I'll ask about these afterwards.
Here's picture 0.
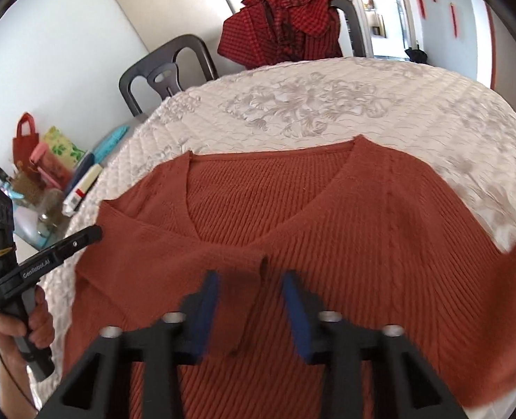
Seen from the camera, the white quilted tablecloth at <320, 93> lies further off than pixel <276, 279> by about 12.9 cm.
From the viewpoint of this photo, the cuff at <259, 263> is 12.0 cm away.
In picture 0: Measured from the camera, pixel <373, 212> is 11.6 cm away.
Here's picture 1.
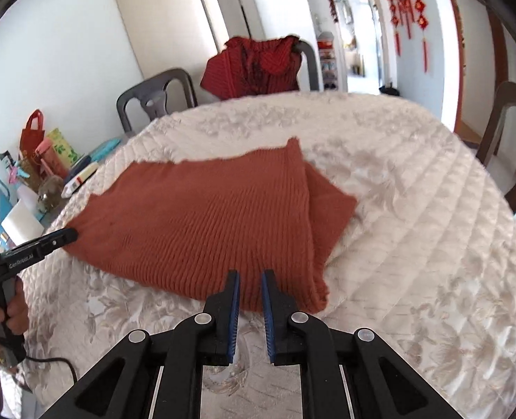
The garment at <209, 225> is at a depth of 16.2 cm.
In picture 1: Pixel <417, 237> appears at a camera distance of 13.7 cm.
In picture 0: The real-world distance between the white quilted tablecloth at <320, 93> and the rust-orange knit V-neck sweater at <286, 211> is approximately 19.3 cm.
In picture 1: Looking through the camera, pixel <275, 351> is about 6.1 cm away.
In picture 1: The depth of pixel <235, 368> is 10.1 cm.
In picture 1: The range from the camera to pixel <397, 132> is 26.3 cm.
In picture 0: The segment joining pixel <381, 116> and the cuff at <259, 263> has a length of 18.9 cm.
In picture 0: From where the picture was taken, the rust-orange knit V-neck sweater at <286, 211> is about 14.2 cm away.
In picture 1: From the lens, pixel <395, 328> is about 9.6 cm away.
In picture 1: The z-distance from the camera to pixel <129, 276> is 15.3 cm.
